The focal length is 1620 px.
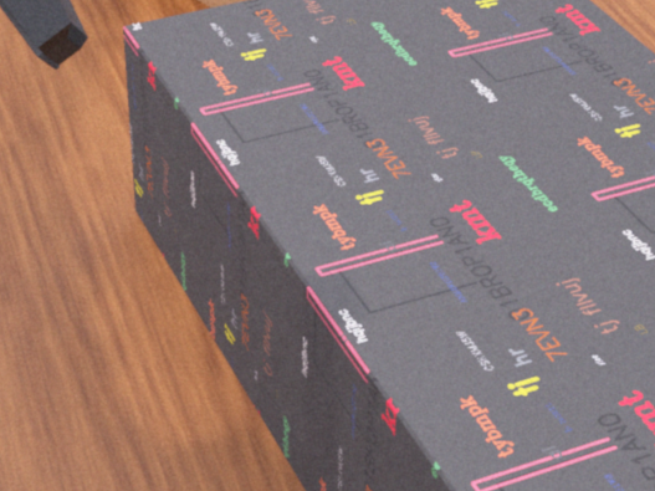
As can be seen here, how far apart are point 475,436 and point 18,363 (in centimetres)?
17.7

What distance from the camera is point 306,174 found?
43.9 centimetres

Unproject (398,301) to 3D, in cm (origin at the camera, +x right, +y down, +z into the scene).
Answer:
(1.7, 1.4, 39.6)

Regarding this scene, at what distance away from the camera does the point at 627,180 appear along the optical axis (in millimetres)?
439

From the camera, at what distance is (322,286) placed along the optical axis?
40.0 cm

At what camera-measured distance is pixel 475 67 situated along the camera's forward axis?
19.06 inches

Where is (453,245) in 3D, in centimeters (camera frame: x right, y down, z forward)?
(3.2, 0.0, 41.4)

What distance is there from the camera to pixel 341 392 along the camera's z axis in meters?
0.397

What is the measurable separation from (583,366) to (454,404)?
0.034 meters

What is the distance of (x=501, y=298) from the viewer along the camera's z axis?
0.398m

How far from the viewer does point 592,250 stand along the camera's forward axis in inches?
16.29

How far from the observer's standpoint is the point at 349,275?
1.326ft

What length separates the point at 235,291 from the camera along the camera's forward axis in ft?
1.506

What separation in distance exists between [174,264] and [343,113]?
86mm

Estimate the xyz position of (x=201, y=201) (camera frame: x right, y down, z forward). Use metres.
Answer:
(-0.036, -0.013, 0.468)
